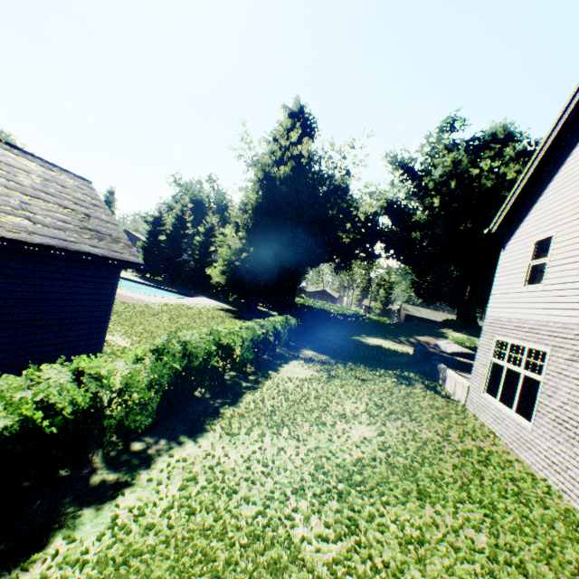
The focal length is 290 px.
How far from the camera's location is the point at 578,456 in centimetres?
566

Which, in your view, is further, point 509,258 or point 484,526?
point 509,258

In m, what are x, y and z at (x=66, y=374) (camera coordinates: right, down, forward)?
(-4.01, 1.54, 5.20)

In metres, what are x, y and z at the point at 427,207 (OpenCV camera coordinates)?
(20.80, -12.35, 43.66)

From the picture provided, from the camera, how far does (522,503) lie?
16.9 ft

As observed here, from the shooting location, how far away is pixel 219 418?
7266 millimetres

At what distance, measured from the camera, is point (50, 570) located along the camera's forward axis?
313 centimetres

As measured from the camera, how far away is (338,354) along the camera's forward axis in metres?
20.0

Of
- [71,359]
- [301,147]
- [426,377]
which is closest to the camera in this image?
[71,359]

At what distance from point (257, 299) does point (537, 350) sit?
2673cm

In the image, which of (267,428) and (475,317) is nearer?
(267,428)

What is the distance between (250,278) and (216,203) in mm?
46853

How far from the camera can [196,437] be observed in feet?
20.4

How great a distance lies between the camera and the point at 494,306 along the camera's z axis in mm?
10523

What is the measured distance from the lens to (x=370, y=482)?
5180 mm

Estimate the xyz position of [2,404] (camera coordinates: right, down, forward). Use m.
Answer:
(-3.80, 1.53, 3.83)

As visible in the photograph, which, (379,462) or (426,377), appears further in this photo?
(426,377)

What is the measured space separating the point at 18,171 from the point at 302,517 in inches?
388

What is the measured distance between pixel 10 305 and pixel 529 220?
14.5m

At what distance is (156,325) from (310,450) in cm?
1279

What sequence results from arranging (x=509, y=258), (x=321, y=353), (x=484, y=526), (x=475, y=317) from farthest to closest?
(x=475, y=317) → (x=321, y=353) → (x=509, y=258) → (x=484, y=526)

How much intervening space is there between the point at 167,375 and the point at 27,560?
3.49m

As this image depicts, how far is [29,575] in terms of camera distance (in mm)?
3051
